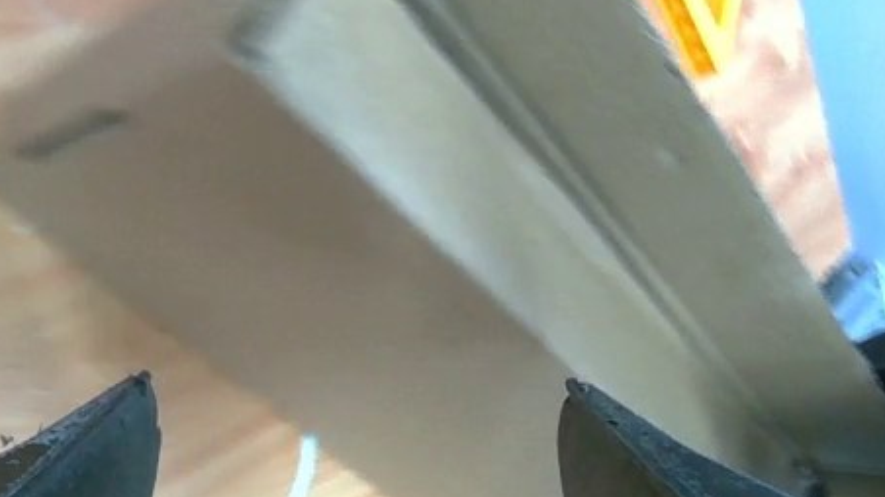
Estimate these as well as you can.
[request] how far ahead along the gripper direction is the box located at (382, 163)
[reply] About 2.0cm along the axis.
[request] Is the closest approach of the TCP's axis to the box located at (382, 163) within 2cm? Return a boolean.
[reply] false
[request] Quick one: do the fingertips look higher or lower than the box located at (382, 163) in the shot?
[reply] The fingertips are lower in the shot.
